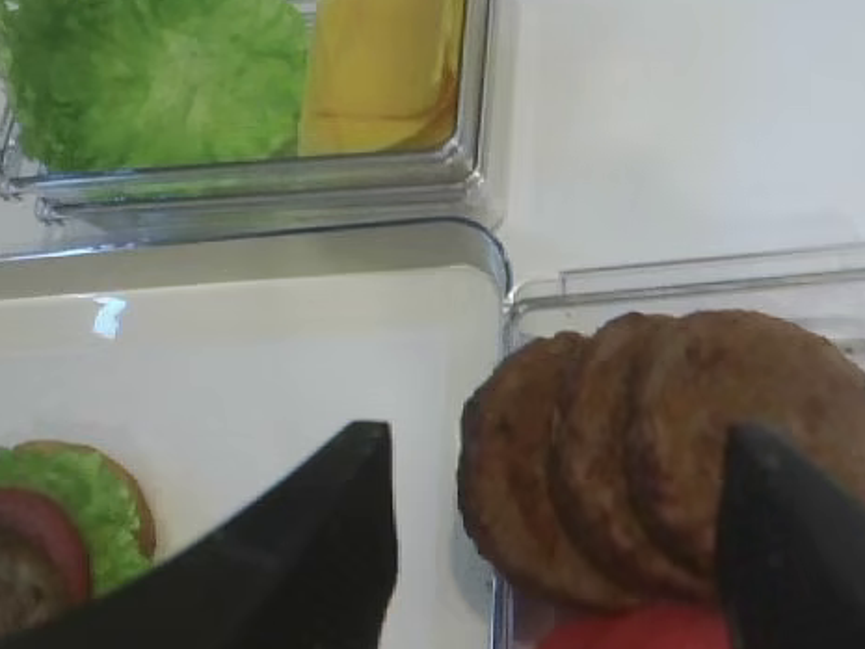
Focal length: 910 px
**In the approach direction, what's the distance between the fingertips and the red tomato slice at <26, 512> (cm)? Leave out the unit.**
18.2

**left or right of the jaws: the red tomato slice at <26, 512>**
left

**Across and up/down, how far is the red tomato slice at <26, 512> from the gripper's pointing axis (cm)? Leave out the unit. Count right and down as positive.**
-19.5, 12.8

